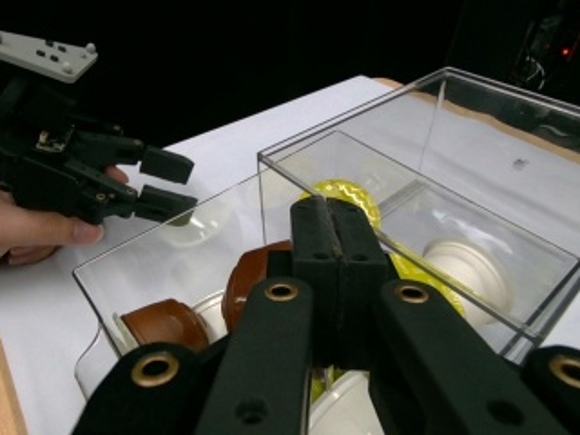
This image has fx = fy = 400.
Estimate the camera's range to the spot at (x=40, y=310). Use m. 0.275 m
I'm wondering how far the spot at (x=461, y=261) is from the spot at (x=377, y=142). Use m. 0.122 m
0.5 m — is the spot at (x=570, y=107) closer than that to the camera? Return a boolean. True
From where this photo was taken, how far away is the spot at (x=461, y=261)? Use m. 0.196 m
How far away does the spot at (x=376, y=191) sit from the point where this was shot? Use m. 0.235 m
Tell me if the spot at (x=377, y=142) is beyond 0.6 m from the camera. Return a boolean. False
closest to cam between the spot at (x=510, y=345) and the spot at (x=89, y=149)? The spot at (x=510, y=345)
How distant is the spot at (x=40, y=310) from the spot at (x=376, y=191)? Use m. 0.243 m
